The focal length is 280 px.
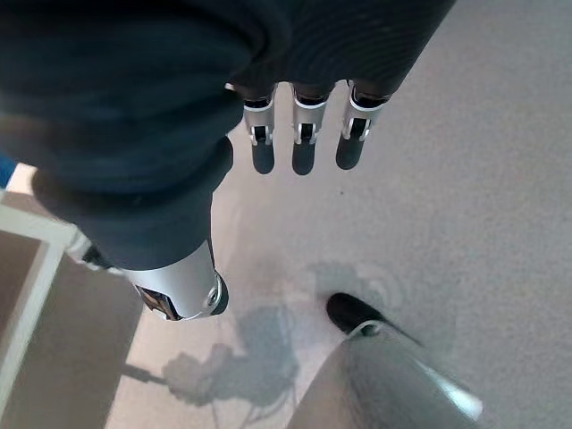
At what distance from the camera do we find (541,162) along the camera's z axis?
1.831ft

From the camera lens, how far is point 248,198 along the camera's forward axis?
0.68 metres

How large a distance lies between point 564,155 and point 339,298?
0.53 meters

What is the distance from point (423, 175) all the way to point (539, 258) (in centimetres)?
25.4

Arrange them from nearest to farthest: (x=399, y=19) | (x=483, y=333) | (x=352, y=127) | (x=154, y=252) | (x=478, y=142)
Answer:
(x=399, y=19) → (x=154, y=252) → (x=352, y=127) → (x=483, y=333) → (x=478, y=142)

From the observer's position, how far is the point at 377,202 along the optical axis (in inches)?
23.86

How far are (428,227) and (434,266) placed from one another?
0.08 meters

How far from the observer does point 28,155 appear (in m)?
0.06

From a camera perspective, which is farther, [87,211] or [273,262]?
[273,262]

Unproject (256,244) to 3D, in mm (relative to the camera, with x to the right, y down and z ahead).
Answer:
(-38, 36, 641)

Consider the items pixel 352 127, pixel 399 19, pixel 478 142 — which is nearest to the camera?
pixel 399 19

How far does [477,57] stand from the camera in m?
0.64

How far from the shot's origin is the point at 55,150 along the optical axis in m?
0.06

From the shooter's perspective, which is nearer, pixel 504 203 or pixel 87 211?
pixel 87 211

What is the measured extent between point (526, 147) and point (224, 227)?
25.92 inches

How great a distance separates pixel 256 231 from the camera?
2.128ft

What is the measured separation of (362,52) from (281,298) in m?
0.55

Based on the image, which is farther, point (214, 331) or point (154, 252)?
point (214, 331)

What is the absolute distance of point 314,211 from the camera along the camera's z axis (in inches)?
24.82

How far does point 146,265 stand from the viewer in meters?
0.11

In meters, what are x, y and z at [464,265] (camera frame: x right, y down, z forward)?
(0.365, 0.071, 0.540)

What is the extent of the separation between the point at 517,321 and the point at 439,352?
0.15 meters

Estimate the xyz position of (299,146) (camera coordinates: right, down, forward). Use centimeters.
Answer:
(1.8, -5.5, 18.8)
